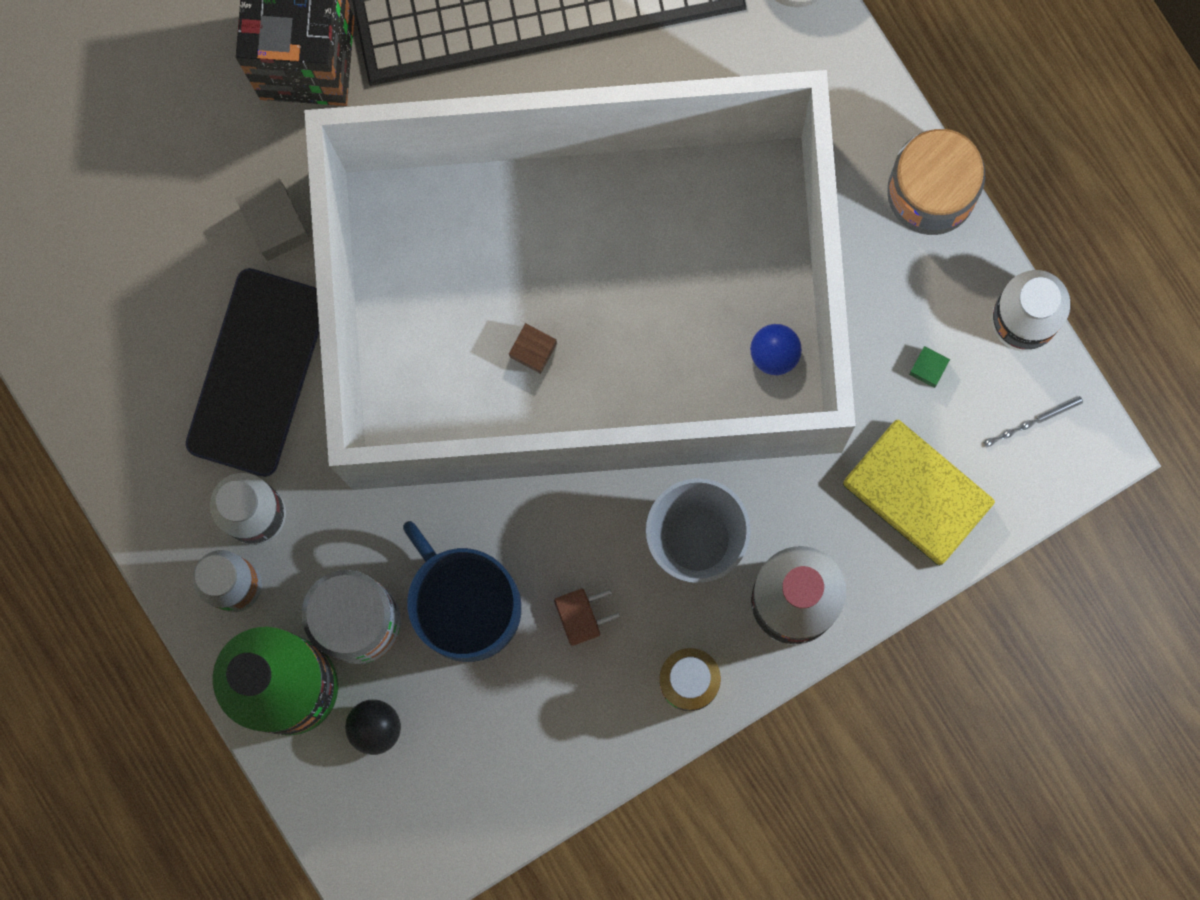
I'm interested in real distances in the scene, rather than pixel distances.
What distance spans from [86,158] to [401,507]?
0.370m

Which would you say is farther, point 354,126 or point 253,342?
point 253,342

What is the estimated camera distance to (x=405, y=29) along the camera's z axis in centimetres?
304.1

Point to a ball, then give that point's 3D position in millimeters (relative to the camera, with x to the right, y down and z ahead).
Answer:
(776, 349), at (135, -77, 2988)

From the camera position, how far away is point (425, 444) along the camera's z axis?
2808 mm

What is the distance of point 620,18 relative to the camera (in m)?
3.039

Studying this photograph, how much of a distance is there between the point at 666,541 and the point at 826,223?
1.072 feet

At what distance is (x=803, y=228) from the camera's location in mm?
3036

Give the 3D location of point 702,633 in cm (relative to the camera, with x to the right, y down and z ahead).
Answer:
(7.9, 14.2, 301.2)

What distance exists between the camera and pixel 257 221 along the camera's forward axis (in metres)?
2.999

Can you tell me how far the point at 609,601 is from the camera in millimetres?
3015

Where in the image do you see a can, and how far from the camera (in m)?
(351, 617), 2.896 m

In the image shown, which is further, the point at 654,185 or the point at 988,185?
the point at 988,185

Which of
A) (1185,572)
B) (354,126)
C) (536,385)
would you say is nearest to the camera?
(354,126)

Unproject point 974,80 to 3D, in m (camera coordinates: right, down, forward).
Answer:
(0.354, -0.349, 3.687)

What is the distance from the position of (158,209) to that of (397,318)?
20.7 centimetres

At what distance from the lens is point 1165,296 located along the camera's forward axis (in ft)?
12.027

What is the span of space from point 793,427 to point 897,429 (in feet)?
0.688

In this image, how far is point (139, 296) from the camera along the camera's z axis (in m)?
3.043
